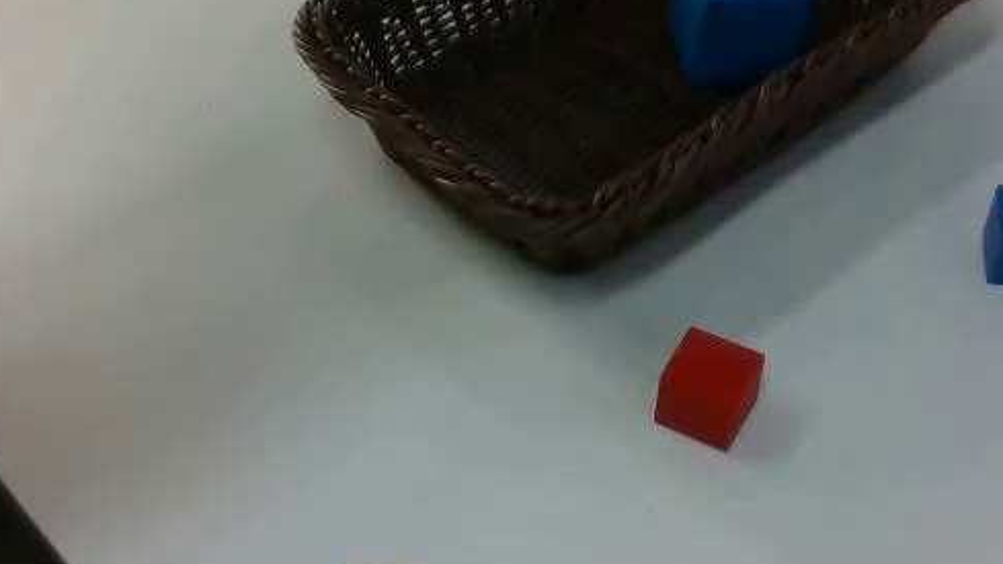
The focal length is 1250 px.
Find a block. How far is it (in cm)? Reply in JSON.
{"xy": [708, 394], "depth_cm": 45.0}
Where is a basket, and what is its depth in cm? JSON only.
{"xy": [503, 48], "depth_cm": 61.9}
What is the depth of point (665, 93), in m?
0.589
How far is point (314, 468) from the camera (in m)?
0.477
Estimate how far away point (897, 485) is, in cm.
45.1
